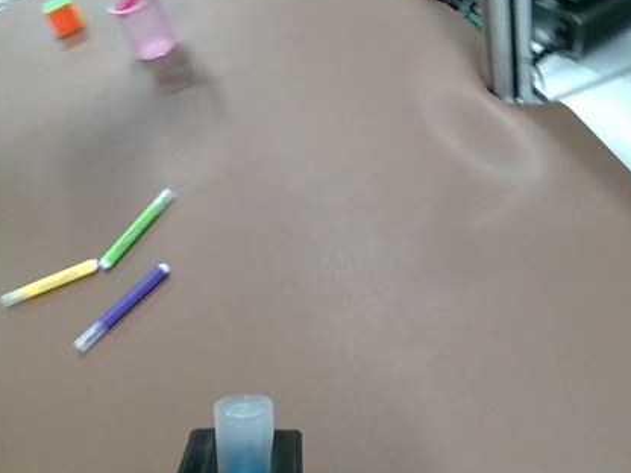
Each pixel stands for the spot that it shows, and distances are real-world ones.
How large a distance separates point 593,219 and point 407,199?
0.611 ft

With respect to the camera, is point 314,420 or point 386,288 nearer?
point 314,420

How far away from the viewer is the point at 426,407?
49.0 centimetres

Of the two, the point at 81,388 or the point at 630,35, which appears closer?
the point at 81,388

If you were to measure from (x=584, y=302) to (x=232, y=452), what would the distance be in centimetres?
44.6

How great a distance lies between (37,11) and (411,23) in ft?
3.480

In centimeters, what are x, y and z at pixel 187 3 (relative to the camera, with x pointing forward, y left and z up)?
(121.1, 26.7, 48.3)

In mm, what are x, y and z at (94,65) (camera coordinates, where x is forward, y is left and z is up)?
(1136, 435, 336)

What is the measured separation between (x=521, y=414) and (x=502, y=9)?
427mm

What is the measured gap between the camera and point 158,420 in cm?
55.1

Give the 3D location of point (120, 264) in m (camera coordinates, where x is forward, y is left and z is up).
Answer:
(0.717, 0.242, -0.035)

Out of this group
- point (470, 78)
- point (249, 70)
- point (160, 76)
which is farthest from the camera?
point (160, 76)

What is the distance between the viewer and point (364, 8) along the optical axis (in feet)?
3.205

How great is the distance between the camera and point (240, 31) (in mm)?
1053

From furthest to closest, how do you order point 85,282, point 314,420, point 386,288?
point 85,282, point 386,288, point 314,420

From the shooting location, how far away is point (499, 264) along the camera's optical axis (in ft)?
1.855

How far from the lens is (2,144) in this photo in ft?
3.369

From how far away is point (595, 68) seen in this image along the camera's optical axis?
712 mm

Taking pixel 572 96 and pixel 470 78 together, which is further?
pixel 470 78

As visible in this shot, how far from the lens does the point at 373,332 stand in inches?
21.75

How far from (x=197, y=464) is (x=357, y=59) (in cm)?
81.1

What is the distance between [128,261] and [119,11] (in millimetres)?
542

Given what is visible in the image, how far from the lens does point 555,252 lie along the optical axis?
557mm
